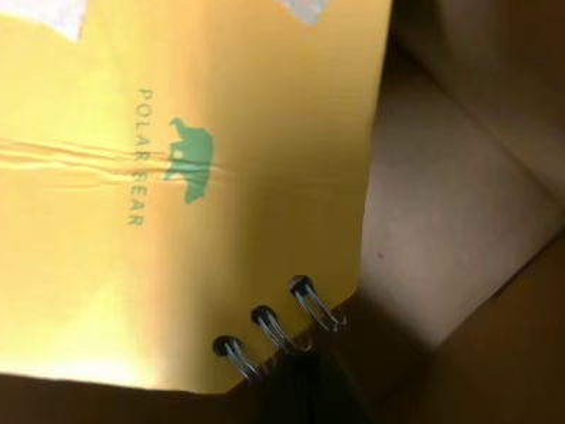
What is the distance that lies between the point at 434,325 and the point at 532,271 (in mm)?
42

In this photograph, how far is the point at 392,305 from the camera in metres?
0.176

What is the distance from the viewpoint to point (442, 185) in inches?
6.53

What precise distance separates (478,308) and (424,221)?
0.042m

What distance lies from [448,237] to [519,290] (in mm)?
33

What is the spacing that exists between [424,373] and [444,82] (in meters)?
0.108

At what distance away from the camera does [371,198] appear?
168 mm

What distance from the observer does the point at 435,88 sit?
16.1 centimetres

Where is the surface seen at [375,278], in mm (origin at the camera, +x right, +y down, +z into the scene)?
(35, 25, 174)

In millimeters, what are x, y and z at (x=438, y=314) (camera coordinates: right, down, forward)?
(60, 39, 175)

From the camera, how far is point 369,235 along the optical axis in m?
0.171

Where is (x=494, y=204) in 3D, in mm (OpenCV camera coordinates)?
(78, -3, 166)

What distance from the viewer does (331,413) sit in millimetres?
64

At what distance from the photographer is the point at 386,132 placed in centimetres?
16.4

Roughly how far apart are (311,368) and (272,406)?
1.4cm

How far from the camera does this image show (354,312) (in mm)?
178

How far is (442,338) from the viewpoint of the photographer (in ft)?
0.578
